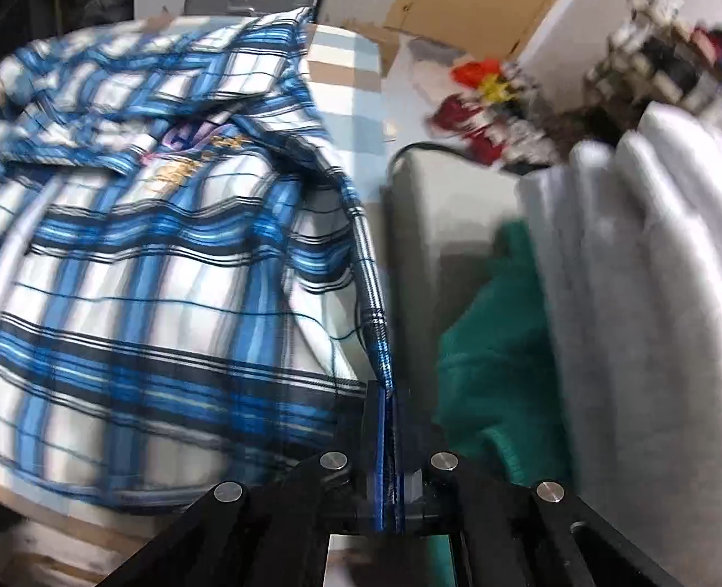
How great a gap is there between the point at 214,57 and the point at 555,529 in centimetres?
39.4

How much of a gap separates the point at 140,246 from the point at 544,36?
2096 millimetres

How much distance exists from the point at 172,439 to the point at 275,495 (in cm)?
12.2

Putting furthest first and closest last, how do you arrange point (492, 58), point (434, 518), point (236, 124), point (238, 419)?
point (492, 58) → point (236, 124) → point (238, 419) → point (434, 518)

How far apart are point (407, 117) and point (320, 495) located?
1.225m

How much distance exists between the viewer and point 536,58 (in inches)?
53.52

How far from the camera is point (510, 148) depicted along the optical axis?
99.1 cm

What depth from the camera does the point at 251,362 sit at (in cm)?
18.0

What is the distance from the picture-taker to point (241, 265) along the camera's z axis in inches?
8.09

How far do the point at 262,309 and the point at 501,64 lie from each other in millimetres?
1902

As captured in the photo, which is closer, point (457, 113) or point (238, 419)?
point (238, 419)

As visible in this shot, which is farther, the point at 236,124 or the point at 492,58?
the point at 492,58

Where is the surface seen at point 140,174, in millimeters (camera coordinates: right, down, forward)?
(-178, -95, 218)

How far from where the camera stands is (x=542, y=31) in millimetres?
1266

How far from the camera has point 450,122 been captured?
1005 mm

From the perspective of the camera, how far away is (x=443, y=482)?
0.074 metres

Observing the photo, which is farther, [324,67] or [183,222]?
[324,67]

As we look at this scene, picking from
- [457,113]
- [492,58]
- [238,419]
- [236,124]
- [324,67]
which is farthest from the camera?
[492,58]

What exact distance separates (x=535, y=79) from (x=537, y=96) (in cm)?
27.2

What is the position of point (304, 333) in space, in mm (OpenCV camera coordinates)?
(-32, 23, 192)

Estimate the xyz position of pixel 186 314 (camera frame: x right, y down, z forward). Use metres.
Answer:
(-0.103, 0.012, 0.181)

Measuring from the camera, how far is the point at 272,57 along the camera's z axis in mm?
253

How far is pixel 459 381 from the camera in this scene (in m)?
0.146
